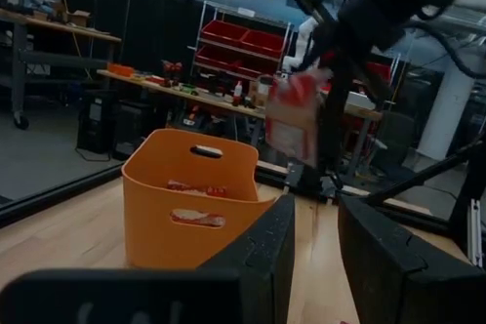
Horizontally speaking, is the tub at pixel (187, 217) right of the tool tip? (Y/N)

N

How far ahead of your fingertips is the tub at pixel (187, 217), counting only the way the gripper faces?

Something like 22.7 centimeters.

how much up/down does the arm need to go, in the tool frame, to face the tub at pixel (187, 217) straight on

Offset is 13.9 centimeters down.

